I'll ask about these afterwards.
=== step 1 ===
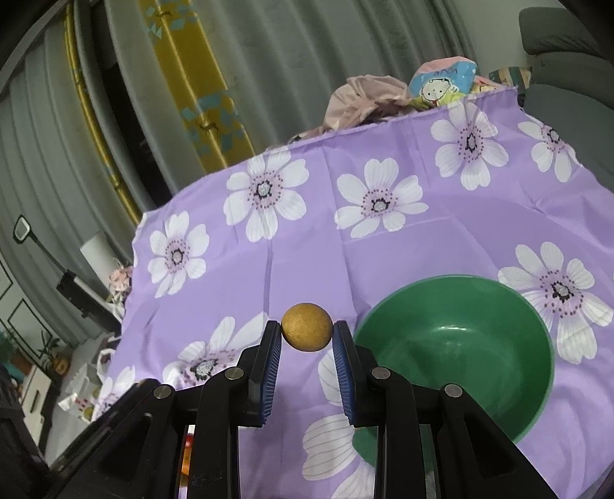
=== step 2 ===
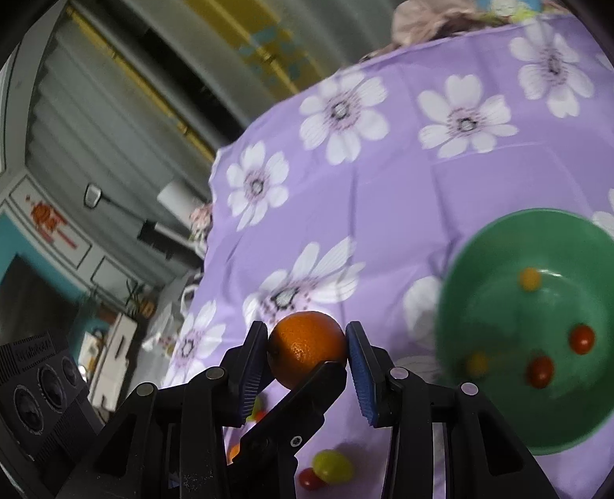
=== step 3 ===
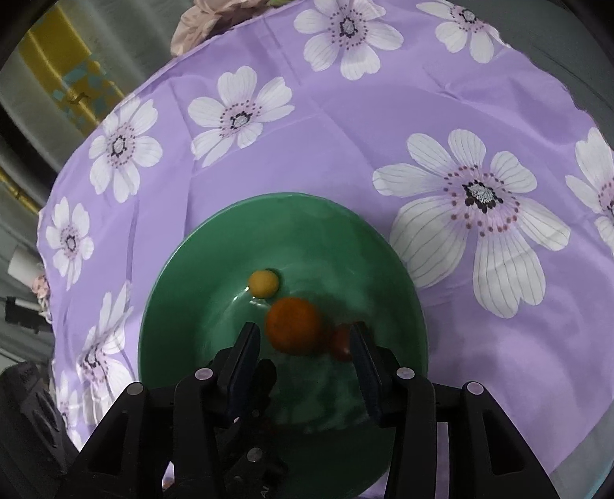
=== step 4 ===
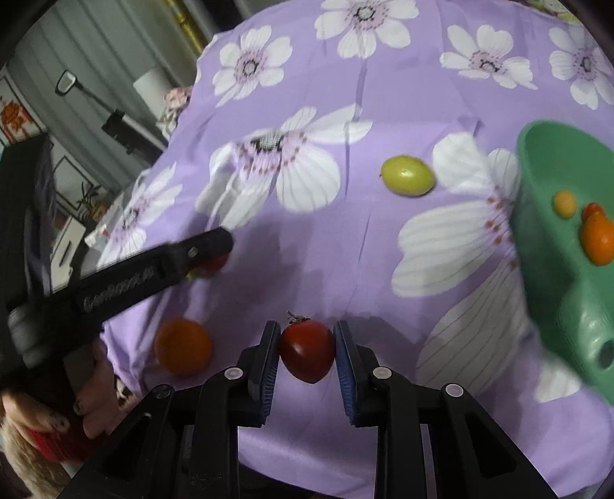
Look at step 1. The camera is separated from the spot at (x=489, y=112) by 435mm.
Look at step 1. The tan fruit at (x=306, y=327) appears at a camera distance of 109mm.
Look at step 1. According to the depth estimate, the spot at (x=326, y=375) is 259mm from the camera.
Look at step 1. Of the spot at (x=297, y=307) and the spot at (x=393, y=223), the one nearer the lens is the spot at (x=297, y=307).
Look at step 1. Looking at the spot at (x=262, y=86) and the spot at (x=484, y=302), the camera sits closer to the spot at (x=484, y=302).
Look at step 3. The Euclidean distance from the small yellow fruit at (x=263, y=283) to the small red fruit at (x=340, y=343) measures 84mm.
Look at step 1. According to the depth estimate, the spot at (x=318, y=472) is 171mm from the camera.
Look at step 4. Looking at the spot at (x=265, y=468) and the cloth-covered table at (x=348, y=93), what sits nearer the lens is the spot at (x=265, y=468).
